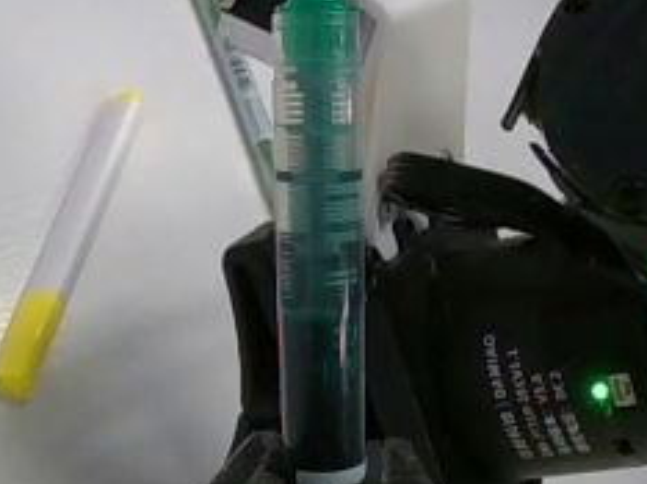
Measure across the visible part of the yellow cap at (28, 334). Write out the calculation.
True span ≈ 3.5 cm
Edge pixels: (3, 399), (46, 291)
Span in the image = √((46 − 3)² + (399 − 291)²) = 116 px
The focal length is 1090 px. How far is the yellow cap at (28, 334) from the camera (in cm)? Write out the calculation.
Distance from the camera = focal length × true span ÷ span in the image = 1090 × 3.5 ÷ 116 = 32.9 cm
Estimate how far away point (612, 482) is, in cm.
45.7
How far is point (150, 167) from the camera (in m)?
0.37
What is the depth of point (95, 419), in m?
0.32
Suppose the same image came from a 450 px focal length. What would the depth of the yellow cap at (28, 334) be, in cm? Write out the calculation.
Distance from the camera = focal length × true span ÷ span in the image = 450 × 3.5 ÷ 116 = 13.6 cm
